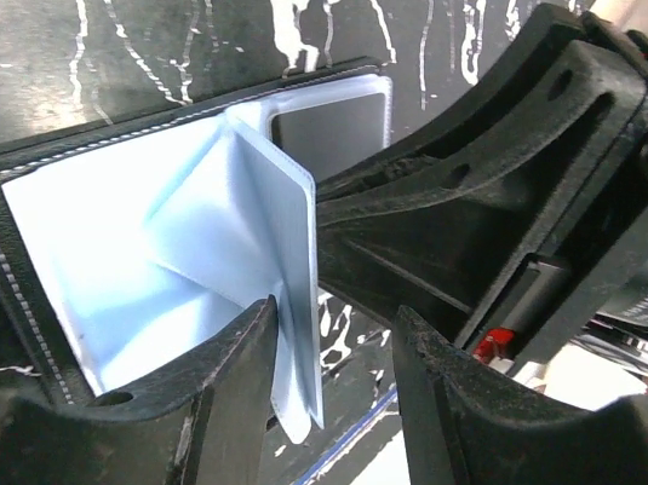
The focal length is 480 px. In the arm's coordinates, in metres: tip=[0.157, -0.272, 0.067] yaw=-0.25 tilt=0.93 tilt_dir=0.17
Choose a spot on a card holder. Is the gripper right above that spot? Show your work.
Card holder: at (138, 237)
Where the gripper would land: (226, 256)
Error right in the picture: about -0.034 m
Error up in the picture: about 0.025 m
Picture right, in the arm's axes = (cos(yaw), sin(yaw)) = (cos(-0.25), sin(-0.25)) = (0.969, -0.247)
Picture up, in the arm's axes = (-sin(yaw), cos(yaw)) = (0.247, 0.969)
Move = error right * picture right + error up * picture up = -0.034 * (0.969, -0.247) + 0.025 * (0.247, 0.969) = (-0.027, 0.033) m
Target = tip + move = (0.157, -0.272) + (-0.027, 0.033) = (0.130, -0.239) m
Distance to move = sqrt((-0.027)^2 + 0.033^2) = 0.043 m
Lined up (within 0.02 m)? 0.043 >= 0.02, so no
